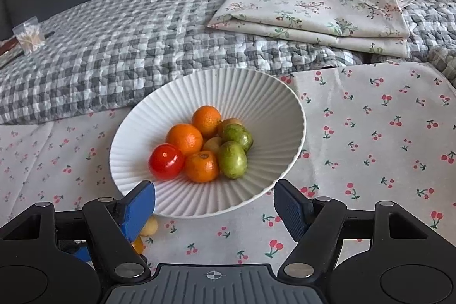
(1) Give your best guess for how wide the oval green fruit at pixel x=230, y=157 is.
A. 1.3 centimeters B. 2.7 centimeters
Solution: B.
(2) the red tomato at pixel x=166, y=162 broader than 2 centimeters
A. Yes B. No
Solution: A.
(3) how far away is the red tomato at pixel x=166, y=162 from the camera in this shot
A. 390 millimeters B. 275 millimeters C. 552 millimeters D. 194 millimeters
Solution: B.
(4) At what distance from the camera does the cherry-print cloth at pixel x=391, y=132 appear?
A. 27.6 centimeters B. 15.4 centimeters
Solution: A.
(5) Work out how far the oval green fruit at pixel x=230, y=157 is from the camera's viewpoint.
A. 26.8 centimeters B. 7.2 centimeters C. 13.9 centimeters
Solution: A.
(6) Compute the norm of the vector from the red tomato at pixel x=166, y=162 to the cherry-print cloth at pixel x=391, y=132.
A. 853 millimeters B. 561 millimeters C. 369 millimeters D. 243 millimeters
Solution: D.
